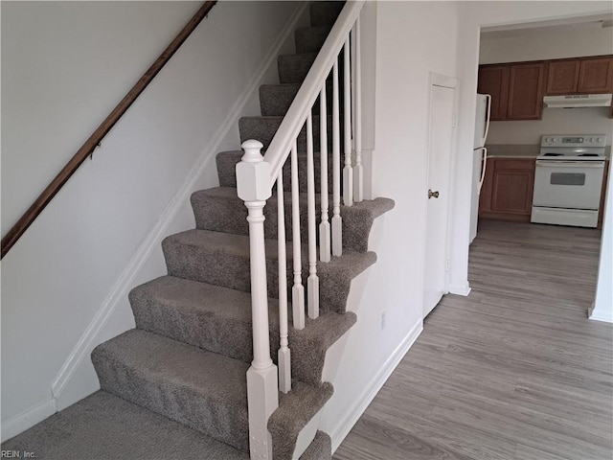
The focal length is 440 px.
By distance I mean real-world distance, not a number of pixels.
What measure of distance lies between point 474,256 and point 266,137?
3.13m

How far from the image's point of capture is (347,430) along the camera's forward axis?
2.14m

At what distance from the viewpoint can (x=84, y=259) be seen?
2092 mm

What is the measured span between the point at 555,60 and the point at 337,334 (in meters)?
6.18

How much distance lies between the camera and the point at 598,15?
307 cm

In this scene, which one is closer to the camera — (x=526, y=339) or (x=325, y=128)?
(x=325, y=128)

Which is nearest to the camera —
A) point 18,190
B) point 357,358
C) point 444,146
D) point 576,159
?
point 18,190

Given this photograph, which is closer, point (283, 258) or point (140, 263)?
point (283, 258)

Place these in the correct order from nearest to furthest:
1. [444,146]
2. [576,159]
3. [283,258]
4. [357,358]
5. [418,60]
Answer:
1. [283,258]
2. [357,358]
3. [418,60]
4. [444,146]
5. [576,159]

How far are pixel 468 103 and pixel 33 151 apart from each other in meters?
3.12

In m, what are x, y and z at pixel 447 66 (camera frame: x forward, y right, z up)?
(3.20, 1.04, 1.20)

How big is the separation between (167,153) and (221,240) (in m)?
0.59

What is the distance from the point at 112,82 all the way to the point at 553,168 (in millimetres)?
5784

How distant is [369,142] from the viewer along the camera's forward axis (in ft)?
7.00

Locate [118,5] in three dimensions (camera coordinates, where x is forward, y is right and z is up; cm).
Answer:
(215, -93, 111)

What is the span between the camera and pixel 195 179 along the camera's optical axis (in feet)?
8.73

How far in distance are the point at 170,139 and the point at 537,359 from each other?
104 inches

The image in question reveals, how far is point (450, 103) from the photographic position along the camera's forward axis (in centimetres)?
336

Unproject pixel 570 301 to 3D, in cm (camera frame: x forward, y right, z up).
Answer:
(365, 220, -60)

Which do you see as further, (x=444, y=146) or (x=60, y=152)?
(x=444, y=146)

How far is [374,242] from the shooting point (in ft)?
7.22

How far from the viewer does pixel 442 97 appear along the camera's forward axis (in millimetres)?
3172

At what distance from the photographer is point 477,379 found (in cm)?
259
